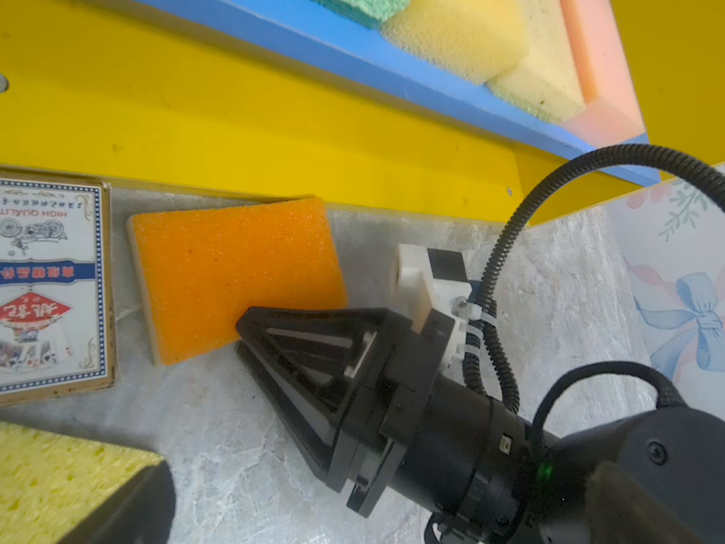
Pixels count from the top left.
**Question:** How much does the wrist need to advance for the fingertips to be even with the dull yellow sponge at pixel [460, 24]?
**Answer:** 123 mm more.

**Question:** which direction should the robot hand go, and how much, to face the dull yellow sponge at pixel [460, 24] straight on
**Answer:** 34 mm right and 83 mm up, roughly.

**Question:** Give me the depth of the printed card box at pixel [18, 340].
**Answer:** 170 mm, roughly.

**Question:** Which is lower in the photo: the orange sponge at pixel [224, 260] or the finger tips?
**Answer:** The finger tips are lower in the photo.

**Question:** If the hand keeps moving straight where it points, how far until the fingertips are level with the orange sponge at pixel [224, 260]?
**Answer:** About 143 mm along the axis.

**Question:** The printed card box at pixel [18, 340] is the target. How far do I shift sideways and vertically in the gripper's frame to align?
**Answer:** It's 141 mm left and 21 mm down.

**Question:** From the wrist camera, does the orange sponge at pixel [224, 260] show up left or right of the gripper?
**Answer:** Hmm, left.

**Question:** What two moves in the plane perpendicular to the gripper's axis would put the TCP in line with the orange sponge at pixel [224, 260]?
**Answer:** The gripper should go 81 mm left and 25 mm down.

